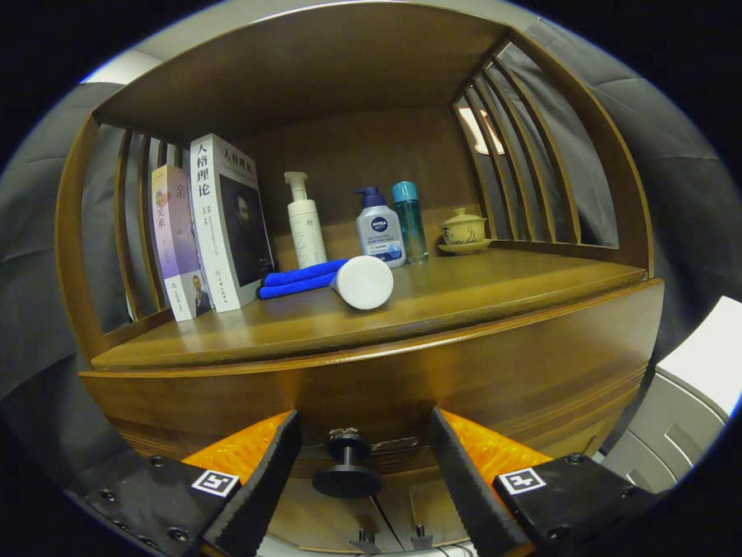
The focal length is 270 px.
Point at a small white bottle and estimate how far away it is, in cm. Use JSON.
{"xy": [379, 228], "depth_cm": 35.7}
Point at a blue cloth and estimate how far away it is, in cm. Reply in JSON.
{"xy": [319, 282], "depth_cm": 32.2}
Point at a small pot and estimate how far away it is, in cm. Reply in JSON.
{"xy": [463, 228], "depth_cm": 36.5}
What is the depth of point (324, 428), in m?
0.140
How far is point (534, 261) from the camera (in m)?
0.243
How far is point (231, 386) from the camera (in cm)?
13.4
